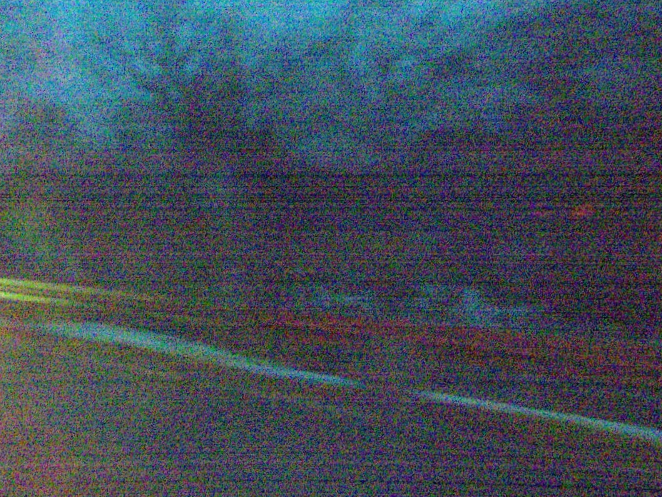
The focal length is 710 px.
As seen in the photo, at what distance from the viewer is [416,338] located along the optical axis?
2356 centimetres

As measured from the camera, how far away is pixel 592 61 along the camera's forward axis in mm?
22914

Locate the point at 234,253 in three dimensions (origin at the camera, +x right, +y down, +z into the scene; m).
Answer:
(-4.68, 0.24, 33.98)

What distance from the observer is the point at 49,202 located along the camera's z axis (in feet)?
215

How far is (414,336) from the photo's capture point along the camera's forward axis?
1006 inches

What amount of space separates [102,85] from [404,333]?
27511mm

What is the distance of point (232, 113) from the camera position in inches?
1296

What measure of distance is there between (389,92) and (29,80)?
28933 mm

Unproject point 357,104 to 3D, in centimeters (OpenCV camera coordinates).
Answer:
(133, -738, 3756)

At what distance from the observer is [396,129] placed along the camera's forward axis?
41266 millimetres

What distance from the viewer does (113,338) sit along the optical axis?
2460 cm

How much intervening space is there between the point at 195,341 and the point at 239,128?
9297 mm

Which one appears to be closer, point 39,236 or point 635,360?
point 635,360

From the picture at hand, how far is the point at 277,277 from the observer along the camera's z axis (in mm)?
27292

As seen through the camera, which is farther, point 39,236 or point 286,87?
point 39,236

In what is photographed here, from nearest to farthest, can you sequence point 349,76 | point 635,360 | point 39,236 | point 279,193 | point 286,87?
1. point 635,360
2. point 286,87
3. point 279,193
4. point 349,76
5. point 39,236

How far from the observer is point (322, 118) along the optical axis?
32.3 meters

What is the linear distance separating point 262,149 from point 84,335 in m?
13.2

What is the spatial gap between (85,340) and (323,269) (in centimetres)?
905

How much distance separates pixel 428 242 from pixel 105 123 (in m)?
24.1

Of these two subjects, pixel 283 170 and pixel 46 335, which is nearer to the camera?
pixel 46 335

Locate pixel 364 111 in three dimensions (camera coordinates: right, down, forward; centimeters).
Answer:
(183, -756, 4028)

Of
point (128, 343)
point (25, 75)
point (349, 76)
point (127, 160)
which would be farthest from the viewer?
point (25, 75)
